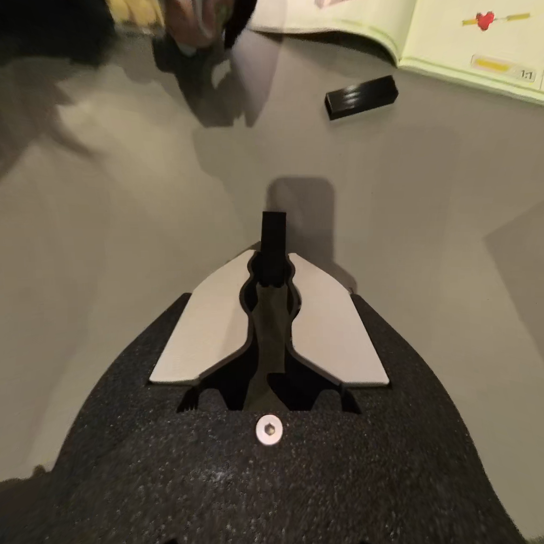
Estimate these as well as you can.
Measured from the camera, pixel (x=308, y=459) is 0.045 m away.
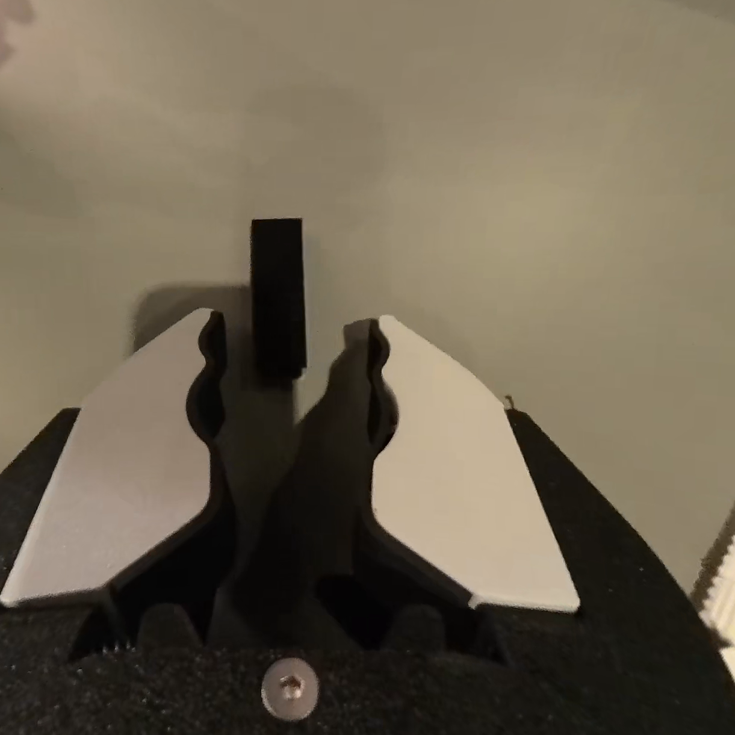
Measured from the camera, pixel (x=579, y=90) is 0.185 m away.
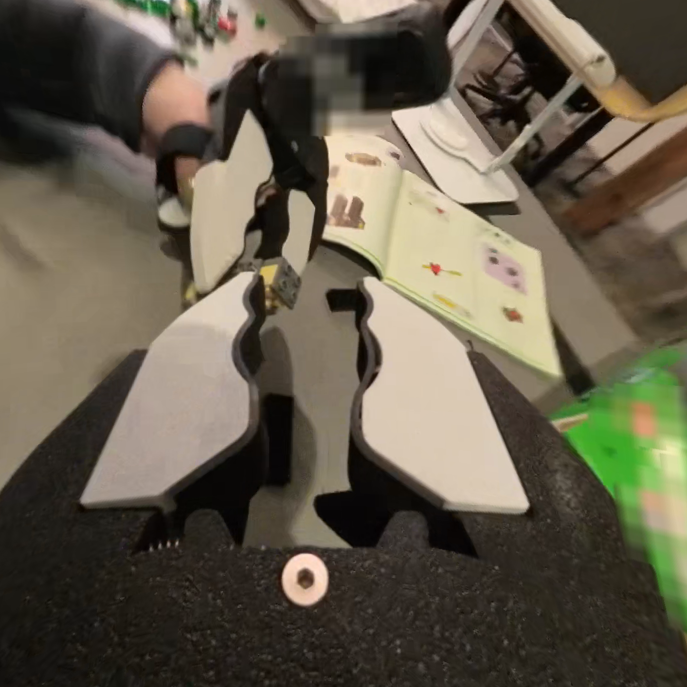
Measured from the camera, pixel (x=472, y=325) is 0.366 m away.
